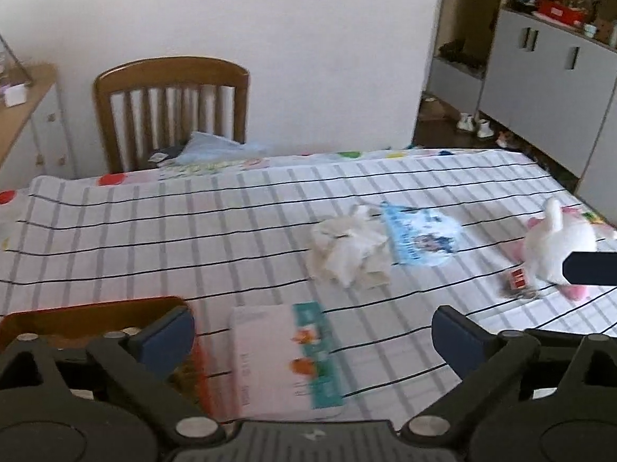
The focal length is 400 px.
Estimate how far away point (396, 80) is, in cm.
137.1
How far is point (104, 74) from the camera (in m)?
0.920
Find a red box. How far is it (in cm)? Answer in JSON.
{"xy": [95, 319], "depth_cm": 29.1}
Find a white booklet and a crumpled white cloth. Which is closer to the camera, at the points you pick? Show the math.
White booklet: pixel (285, 361), depth ≈ 30.9 cm
Crumpled white cloth: pixel (349, 250), depth ≈ 43.4 cm
Compare the depths: 30.9 < 43.4
Closer to the camera: white booklet
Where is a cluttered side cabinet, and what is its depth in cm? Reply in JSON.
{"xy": [0, 112], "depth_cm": 67.1}
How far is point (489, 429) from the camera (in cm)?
5.3
